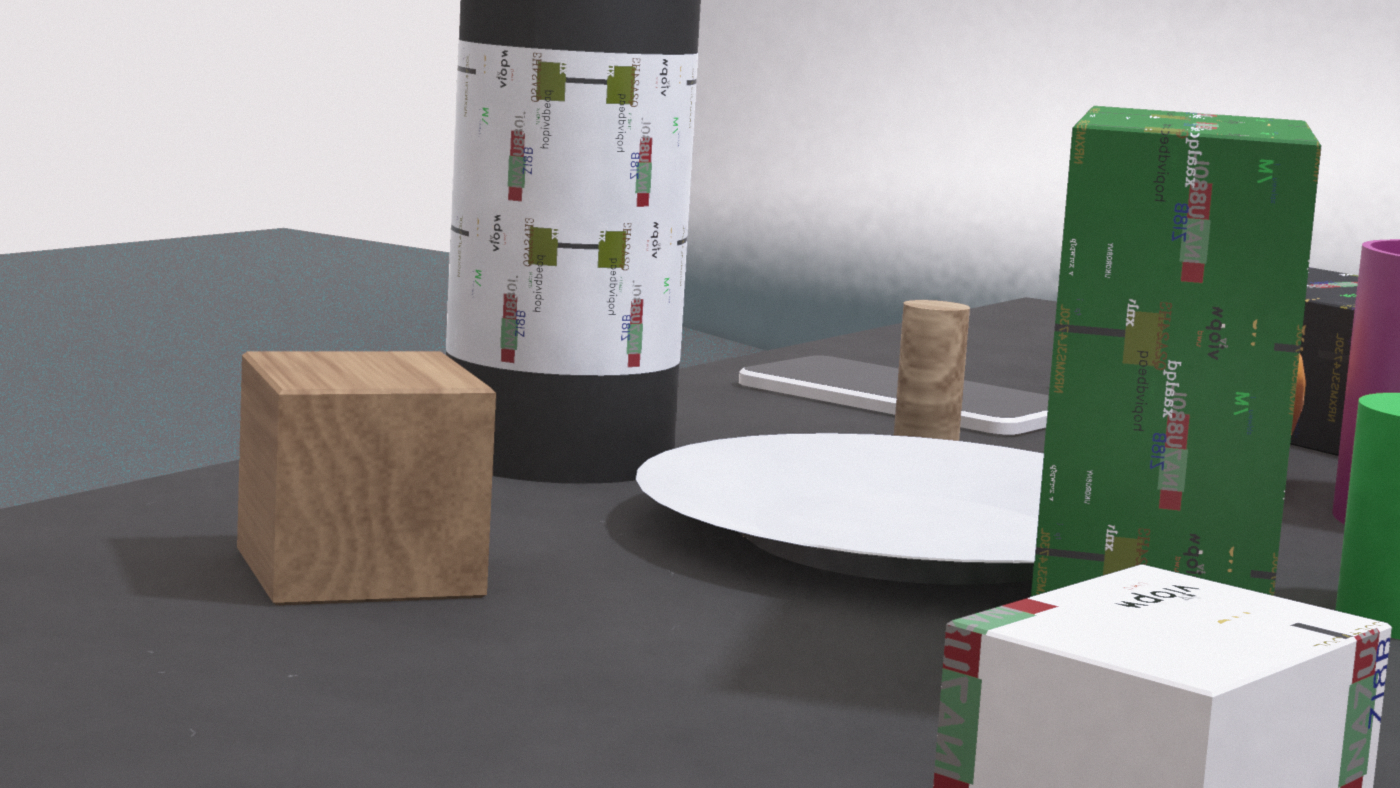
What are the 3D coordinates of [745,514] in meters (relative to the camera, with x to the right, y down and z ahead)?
(0.015, 0.041, 0.816)

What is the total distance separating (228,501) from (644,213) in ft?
0.59

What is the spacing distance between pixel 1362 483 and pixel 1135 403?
152 millimetres

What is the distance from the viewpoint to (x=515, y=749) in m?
0.58

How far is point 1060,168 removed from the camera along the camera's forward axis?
455.9 cm

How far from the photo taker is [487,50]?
854 millimetres

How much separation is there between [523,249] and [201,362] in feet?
13.33

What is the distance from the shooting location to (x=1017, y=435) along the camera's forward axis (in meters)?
1.01

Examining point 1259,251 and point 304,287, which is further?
point 304,287

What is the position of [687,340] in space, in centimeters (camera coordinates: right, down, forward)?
(-2.8, -12.1, 544.1)

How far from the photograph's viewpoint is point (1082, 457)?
0.62 meters

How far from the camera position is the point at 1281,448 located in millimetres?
611

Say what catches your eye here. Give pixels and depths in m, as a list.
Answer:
- plate (864, 502): 0.851 m
- block (364, 476): 0.693 m

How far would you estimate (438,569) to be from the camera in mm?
706

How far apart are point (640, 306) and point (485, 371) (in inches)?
2.40

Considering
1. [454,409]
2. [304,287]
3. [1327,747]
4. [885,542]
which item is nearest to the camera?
[1327,747]

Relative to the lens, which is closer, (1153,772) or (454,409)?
(1153,772)

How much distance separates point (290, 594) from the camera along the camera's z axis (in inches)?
27.24
